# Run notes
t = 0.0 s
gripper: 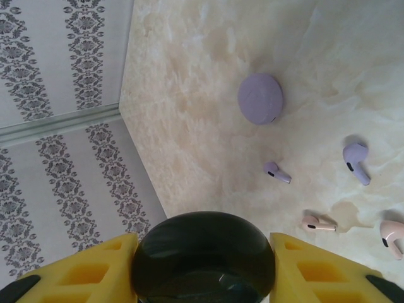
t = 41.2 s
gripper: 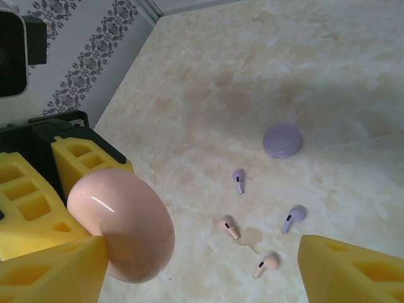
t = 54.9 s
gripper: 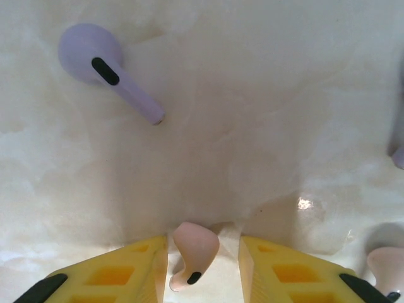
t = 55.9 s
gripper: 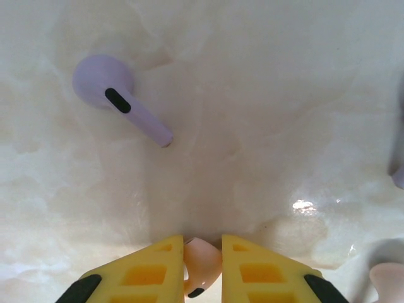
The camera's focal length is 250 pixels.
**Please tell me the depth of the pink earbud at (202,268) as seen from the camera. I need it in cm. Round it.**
Looks like 8 cm.

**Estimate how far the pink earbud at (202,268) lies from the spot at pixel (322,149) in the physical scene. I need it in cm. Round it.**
6 cm

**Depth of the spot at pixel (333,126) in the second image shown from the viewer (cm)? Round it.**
Roughly 31 cm.

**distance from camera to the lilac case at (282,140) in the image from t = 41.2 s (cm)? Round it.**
Approximately 31 cm.

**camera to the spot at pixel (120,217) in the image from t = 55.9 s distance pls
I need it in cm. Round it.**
Around 9 cm.

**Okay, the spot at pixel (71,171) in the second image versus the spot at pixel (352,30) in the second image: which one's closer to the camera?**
The spot at pixel (71,171) in the second image is nearer.

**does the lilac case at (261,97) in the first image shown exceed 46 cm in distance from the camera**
no

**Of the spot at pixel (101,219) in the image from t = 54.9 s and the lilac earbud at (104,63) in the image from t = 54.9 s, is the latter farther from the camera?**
no

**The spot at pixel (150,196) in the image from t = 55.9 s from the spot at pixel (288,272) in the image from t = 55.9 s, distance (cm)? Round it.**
That's roughly 5 cm.

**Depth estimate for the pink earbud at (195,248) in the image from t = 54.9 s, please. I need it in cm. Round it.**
Roughly 8 cm from the viewpoint.

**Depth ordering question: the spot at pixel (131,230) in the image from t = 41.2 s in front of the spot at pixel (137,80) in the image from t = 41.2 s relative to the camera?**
yes

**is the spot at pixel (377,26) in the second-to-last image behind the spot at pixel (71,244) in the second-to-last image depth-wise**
no

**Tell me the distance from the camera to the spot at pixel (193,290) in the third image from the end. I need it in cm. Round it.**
Around 32 cm.

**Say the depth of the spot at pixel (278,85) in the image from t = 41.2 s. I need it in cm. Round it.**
Close to 38 cm.

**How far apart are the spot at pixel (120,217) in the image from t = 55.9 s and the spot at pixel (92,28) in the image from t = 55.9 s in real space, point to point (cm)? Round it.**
That's roughly 6 cm.

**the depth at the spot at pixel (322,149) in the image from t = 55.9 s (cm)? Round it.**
Roughly 8 cm from the viewpoint.

